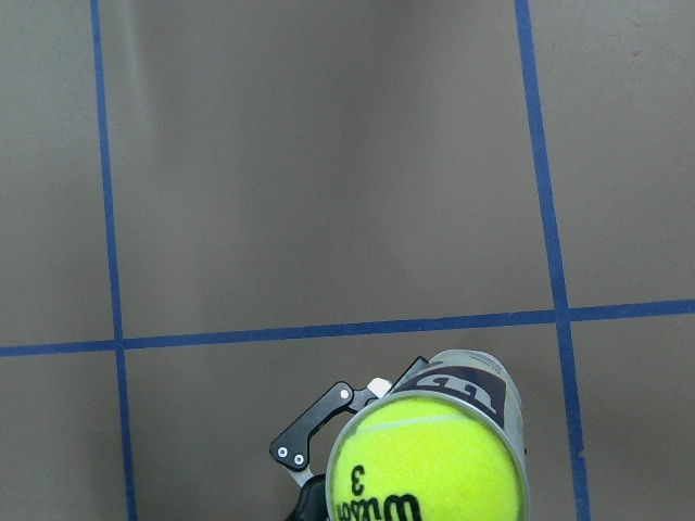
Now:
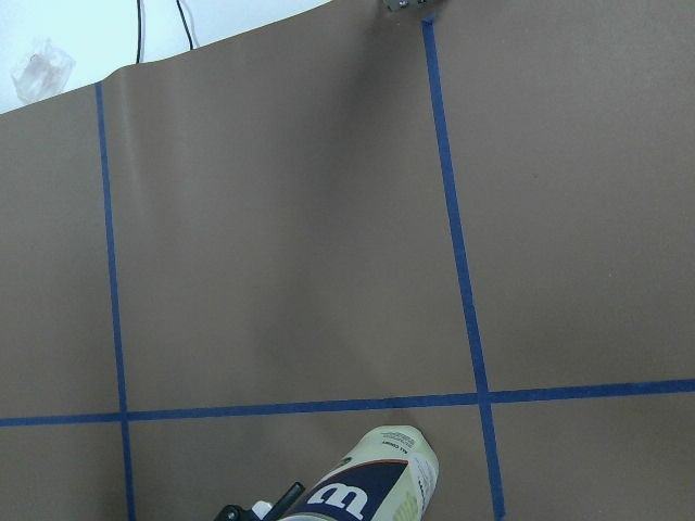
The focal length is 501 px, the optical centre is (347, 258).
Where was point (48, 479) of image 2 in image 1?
[25, 417]
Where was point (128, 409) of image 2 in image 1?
[124, 336]
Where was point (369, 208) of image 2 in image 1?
[429, 94]
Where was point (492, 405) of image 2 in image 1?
[572, 322]
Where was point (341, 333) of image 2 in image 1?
[389, 243]
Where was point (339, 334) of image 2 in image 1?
[386, 244]
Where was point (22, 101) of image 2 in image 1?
out of view
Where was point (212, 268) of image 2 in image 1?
[230, 168]
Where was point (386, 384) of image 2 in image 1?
[442, 301]
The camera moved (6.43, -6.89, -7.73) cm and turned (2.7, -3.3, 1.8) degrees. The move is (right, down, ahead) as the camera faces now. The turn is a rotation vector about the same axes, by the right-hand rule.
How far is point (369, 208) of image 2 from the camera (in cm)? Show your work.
Same point in image 1: (429, 94)
Lens distortion: small
With the camera's turn undone = (429, 94) rotated by (-2.7, 3.3, -1.8) degrees = (453, 115)
Parallax in y = 115 - 208 = -93 px
Pixels from centre = 115 - 258 = -143 px
Depth = (focal length * move down - pixels from centre * move ahead) / parallax = (501 * (-6.89) - (-143) * (-7.73)) / (-93) = (-3451.89 - 1105.39) / (-93) = -4557.28 / (-93) = 49.0 cm
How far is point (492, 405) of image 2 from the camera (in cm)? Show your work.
Same point in image 1: (572, 322)
Lens distortion: small
With the camera's turn undone = (572, 322) rotated by (-2.7, 3.3, -1.8) degrees = (612, 340)
Parallax in x = 612 - 492 = 120 px
Pixels from centre = 612 - 347 = 265 px
Depth = (focal length * move right - pixels from centre * move ahead) / parallax = (501 * 6.43 - 265 * (-7.73)) / 120 = (3221.43 - (-2048.45)) / 120 = 5269.88 / 120 = 43.9 cm
